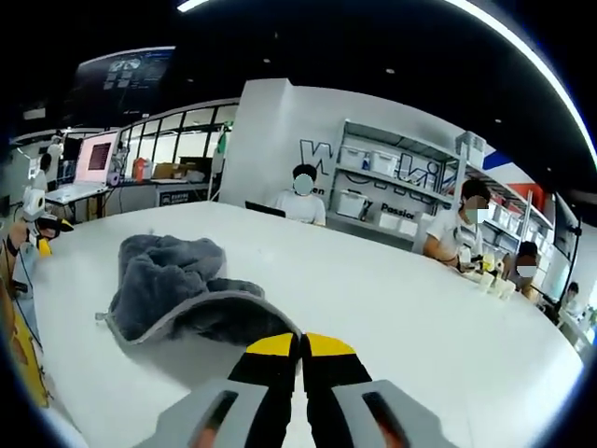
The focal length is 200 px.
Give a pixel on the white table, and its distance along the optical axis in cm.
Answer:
(401, 317), 37.1 cm

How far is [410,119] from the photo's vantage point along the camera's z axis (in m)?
2.184

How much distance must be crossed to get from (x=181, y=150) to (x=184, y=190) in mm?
2271

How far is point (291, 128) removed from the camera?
2.545 m

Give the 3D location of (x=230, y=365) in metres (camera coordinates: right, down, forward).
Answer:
(-0.088, 0.162, 0.202)

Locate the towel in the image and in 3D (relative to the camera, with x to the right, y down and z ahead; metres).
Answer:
[177, 294], at (-0.173, 0.079, 0.231)

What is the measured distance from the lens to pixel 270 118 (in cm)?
253.0

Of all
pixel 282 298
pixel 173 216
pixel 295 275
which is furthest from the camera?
pixel 173 216

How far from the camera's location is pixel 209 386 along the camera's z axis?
0.050 meters

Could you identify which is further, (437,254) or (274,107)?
(274,107)

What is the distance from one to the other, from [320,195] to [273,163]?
82.5 cm

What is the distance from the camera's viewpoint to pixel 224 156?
2.536 m

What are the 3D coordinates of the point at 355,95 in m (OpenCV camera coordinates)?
(0.823, -2.116, 2.267)

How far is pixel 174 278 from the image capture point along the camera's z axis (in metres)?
0.240

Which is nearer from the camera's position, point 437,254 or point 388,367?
point 388,367

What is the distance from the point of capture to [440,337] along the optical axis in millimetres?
301

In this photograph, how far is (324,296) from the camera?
0.420 meters

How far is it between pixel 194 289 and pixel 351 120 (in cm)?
241.0

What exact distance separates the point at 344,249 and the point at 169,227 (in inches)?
27.41

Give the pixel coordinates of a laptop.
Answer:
(89, 163)
